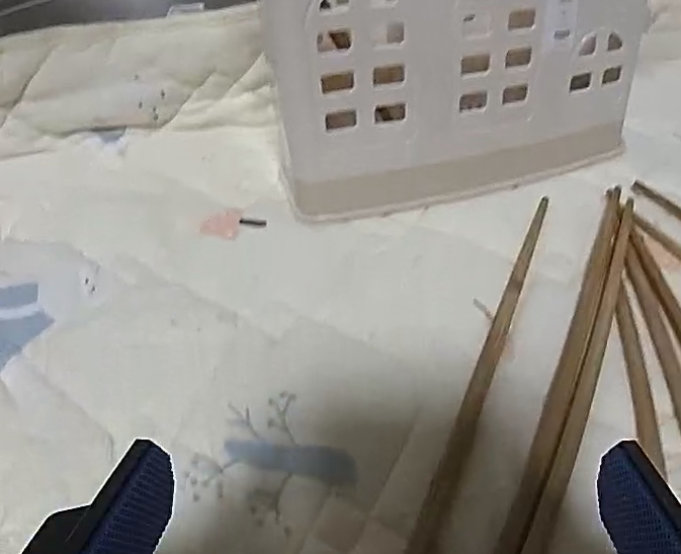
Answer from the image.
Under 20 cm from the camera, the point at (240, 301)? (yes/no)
No.
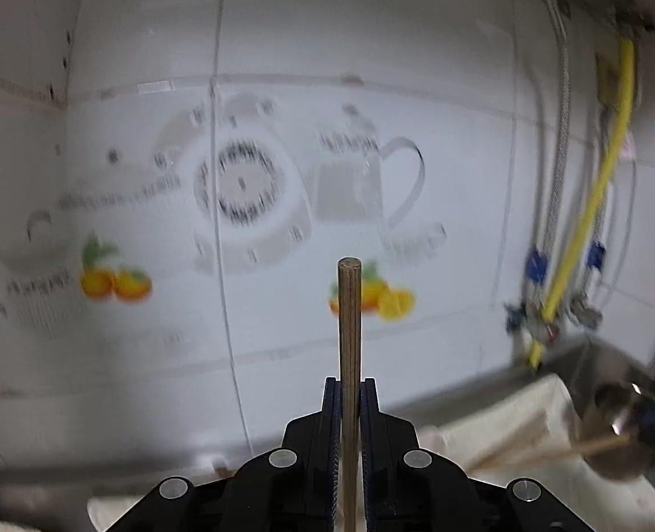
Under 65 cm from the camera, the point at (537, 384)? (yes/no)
Yes.
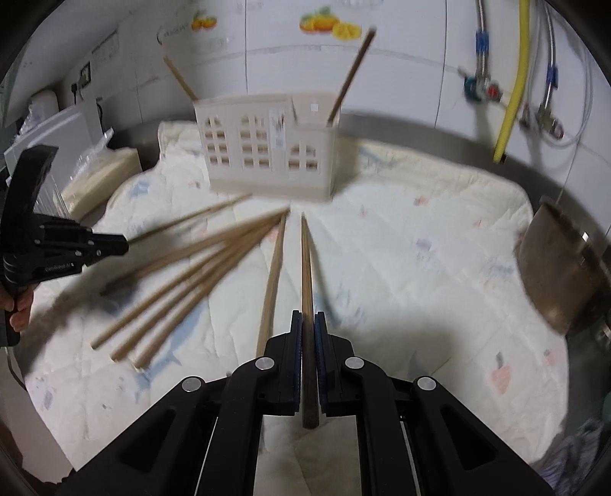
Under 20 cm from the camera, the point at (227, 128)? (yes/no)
No.
